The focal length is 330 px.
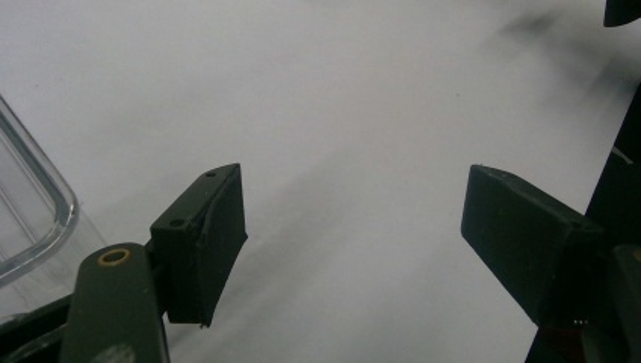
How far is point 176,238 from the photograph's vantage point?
0.216 feet

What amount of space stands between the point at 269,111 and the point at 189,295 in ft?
0.422

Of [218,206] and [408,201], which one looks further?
[408,201]

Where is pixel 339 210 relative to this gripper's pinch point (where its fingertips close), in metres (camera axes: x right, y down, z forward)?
(0.000, 0.013, 0.056)

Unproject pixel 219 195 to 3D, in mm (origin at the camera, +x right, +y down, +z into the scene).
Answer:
(-25, 3, 81)

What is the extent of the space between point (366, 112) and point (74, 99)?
15.3 cm

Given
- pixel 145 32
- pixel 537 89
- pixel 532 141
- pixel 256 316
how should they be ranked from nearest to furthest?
pixel 256 316
pixel 145 32
pixel 532 141
pixel 537 89

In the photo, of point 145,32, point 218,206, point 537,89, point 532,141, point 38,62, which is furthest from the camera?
point 537,89

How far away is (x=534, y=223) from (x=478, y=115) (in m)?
0.180

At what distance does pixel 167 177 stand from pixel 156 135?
23 mm

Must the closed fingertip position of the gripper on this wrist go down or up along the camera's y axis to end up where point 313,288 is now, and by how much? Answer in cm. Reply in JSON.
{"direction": "down", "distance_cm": 4.6}

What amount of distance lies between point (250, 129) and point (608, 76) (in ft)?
1.154

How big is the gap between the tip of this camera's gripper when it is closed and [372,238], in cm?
6.3

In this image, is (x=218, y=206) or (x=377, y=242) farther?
(x=377, y=242)

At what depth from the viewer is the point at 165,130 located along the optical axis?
0.523 feet

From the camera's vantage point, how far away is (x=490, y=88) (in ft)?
0.830

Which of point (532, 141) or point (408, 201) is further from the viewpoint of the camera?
point (532, 141)

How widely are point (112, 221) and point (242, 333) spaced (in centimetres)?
7.1

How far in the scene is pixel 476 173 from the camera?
0.095 meters

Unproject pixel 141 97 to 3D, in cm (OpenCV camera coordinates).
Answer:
(-9.0, -4.2, 16.4)

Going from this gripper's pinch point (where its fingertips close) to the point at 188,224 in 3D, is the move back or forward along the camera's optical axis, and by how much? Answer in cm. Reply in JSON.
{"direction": "back", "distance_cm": 4.5}

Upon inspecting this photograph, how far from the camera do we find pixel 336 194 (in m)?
0.171

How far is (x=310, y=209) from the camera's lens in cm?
16.3

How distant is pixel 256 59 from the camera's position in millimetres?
196

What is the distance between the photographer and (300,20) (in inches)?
8.78

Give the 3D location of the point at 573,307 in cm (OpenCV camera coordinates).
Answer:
(5.5, 2.7, 7.1)

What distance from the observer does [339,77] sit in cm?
20.9
